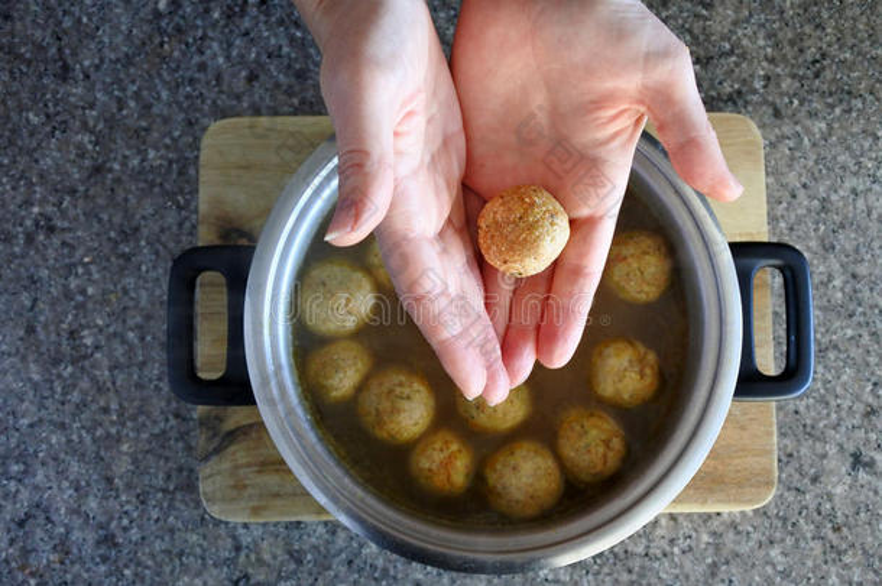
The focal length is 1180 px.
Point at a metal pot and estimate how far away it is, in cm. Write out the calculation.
Position in the image: (532, 540)
Edges: (172, 371), (810, 371)
Apparent span = 810 − 172 = 638 px
Physical span ≈ 31.3 cm
Distance from the camera = focal length × physical span ÷ apparent span = 1180 × 31.3 ÷ 638 = 57.9 cm
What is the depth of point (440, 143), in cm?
60.6
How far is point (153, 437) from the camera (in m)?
0.746
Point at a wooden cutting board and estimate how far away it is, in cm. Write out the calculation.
Position in the image: (245, 436)
Edges: (197, 301), (769, 362)
Apparent span = √((769 − 197)² + (362 − 301)²) = 575 px
Physical span ≈ 32.1 cm
Distance from the camera = focal length × physical span ÷ apparent span = 1180 × 32.1 ÷ 575 = 65.9 cm
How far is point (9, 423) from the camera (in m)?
0.754
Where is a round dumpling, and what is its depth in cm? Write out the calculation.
Position in the image: (522, 230)
Edges: (482, 253), (561, 206)
Apparent span = √((561 − 482)² + (253 − 206)²) = 92 px
Physical span ≈ 4.5 cm
Distance from the camera = focal length × physical span ÷ apparent span = 1180 × 4.5 ÷ 92 = 57.7 cm
